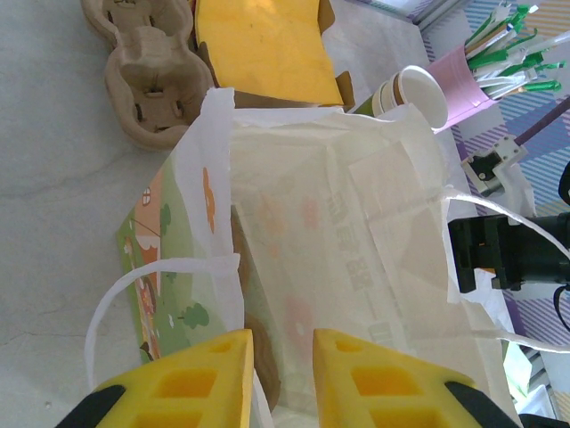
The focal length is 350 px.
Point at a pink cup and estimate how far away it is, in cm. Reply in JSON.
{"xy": [466, 98], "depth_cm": 50.3}
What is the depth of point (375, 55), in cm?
65.0
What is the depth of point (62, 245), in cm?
31.2
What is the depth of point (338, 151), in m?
0.23
